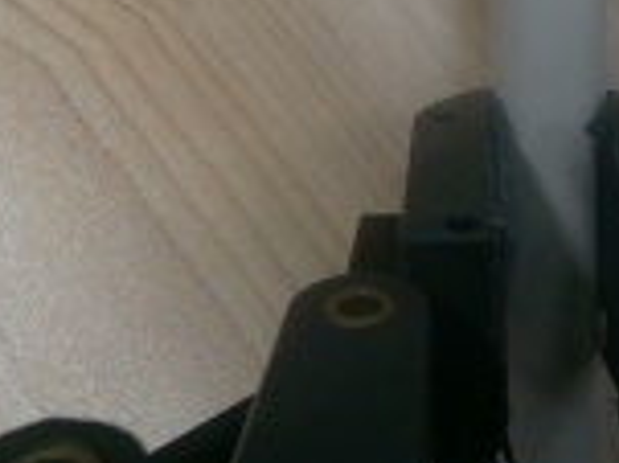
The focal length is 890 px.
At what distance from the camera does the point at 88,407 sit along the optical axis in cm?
11.1

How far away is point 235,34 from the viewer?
0.116m

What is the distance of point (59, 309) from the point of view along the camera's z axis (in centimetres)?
11.2

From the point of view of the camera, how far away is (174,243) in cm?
11.3

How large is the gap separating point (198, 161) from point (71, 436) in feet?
0.174

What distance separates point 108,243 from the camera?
11.3 centimetres

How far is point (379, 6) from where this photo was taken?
0.116 m

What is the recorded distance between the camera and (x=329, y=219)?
11.3 cm

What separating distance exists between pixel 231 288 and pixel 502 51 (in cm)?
4.5

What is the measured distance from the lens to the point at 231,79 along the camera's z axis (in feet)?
0.379

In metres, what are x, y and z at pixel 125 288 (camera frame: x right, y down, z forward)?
(-0.021, 0.006, 0.112)

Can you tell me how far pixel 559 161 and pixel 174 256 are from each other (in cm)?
4.9

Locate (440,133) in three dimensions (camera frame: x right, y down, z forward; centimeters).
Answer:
(1.3, -1.0, 8.7)

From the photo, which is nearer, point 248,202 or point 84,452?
point 84,452

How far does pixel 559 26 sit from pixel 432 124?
0.64 inches

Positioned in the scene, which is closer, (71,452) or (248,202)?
(71,452)

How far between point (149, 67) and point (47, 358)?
1.45 inches

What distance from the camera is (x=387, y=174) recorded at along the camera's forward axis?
0.113m

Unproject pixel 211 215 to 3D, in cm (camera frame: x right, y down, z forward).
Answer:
(-1.1, -0.2, 11.3)

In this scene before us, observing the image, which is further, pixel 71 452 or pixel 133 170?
pixel 133 170
